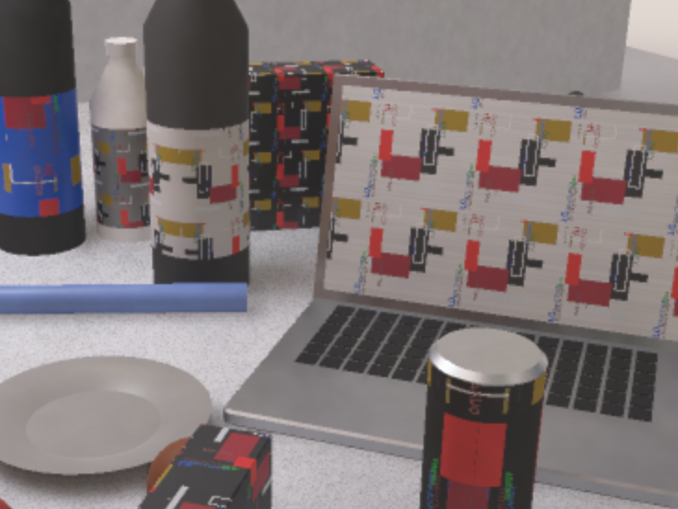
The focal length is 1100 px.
point-to-point distance point [201, 446]–the bottle at [28, 97]: 0.53 metres
camera-to-bottle at [28, 97] distance: 1.00 metres
dist point [26, 112] to point [456, 151]: 0.40 metres
point [143, 430] to point [418, 195] straight line: 0.31 metres
depth of point [456, 151]: 0.90 metres
camera-to-point [143, 430] distance: 0.75 metres
